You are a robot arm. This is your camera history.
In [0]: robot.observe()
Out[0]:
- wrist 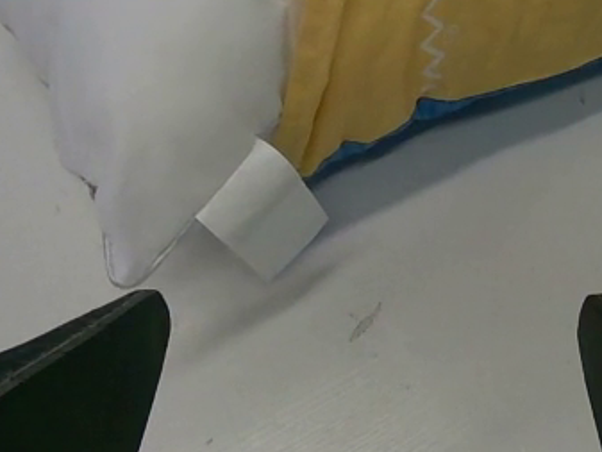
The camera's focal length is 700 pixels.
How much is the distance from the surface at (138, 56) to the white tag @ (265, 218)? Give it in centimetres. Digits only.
9.5
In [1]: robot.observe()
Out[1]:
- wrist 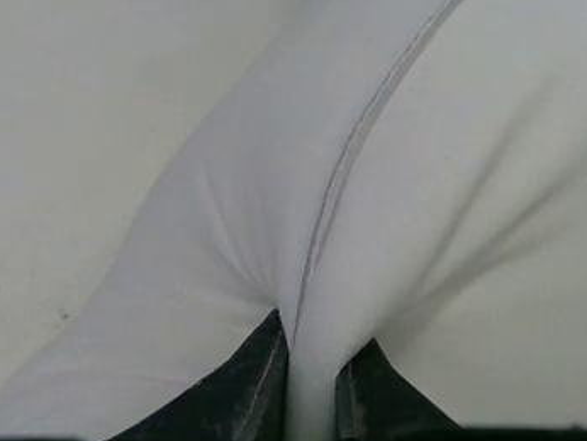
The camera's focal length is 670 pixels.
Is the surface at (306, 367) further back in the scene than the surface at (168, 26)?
Nope.
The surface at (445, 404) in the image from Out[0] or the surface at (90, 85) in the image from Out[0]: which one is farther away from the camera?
surface at (445, 404) in the image from Out[0]
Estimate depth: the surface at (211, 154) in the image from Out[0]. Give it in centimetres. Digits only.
31.6
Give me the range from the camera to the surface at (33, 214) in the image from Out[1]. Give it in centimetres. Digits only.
43.8
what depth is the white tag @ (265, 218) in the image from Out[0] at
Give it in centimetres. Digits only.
34.6
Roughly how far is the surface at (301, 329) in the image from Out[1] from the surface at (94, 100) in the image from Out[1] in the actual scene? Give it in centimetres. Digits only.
39.6
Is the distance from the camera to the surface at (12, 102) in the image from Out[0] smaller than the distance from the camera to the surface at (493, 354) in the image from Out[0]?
Nope.
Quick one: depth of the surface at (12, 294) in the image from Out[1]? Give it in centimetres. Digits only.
41.5
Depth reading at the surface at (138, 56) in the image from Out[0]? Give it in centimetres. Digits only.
30.0
